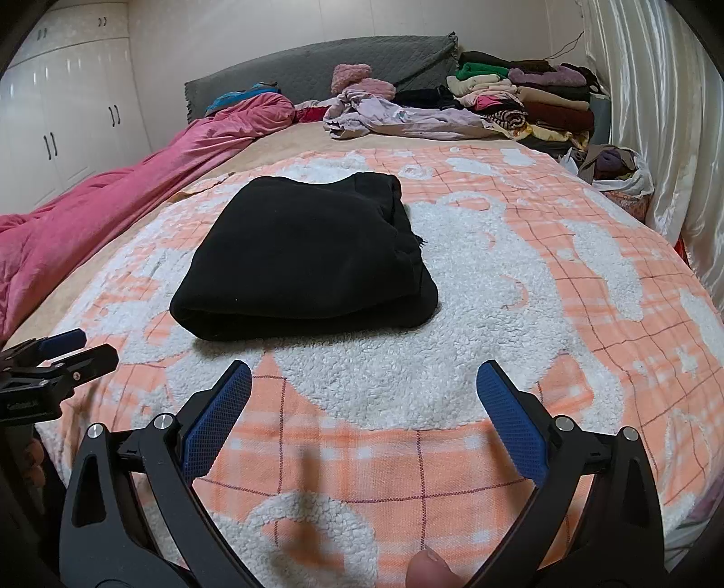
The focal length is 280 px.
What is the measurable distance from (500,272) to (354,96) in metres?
1.079

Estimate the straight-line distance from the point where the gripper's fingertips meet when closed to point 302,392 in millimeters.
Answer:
56

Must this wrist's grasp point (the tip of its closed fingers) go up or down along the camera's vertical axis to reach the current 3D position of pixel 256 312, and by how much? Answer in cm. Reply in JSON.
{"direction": "up", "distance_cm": 2.0}

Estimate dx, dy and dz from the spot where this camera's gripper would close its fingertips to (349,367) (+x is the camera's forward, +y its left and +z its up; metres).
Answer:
(0.042, 0.009, -0.014)

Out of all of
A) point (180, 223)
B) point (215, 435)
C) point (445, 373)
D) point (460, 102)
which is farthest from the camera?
point (460, 102)

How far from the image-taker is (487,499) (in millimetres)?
101

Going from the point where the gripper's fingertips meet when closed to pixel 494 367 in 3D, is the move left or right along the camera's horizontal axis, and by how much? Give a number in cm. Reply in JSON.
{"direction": "right", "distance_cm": 5.3}

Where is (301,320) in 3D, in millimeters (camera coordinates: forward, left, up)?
(193, 42, -23)

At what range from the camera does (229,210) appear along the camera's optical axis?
0.819 feet

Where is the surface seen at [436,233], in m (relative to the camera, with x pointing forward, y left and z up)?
(0.292, -0.082, 0.059)

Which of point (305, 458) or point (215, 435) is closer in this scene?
point (215, 435)

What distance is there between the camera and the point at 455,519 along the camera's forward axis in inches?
3.81

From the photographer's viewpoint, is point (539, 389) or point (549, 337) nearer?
point (539, 389)

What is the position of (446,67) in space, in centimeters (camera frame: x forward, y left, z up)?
(145.4, -60.6, 156.9)

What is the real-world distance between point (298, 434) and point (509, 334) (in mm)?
150

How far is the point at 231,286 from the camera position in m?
0.172

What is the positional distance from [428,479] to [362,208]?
0.191 m

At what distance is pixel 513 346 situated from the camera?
164 millimetres

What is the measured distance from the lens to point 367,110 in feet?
2.779

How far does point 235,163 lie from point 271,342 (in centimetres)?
85.6

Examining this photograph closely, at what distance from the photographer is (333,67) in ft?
4.988

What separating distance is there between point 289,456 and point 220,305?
0.345ft

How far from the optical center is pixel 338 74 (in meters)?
1.394

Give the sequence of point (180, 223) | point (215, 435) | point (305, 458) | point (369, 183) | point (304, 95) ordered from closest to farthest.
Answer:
1. point (215, 435)
2. point (305, 458)
3. point (369, 183)
4. point (180, 223)
5. point (304, 95)

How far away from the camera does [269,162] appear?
2.338 ft

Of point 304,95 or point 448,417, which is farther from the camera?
point 304,95

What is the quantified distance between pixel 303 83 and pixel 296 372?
2.117 meters
